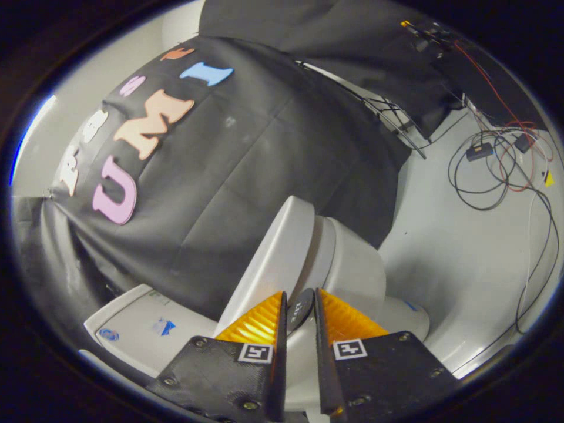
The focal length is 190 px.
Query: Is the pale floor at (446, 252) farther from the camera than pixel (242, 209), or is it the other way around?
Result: Pixel (242, 209).
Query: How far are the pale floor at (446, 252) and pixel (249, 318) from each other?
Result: 53.8 cm.
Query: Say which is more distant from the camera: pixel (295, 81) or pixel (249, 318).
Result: Pixel (295, 81).
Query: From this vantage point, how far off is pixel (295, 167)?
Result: 72.1 cm.
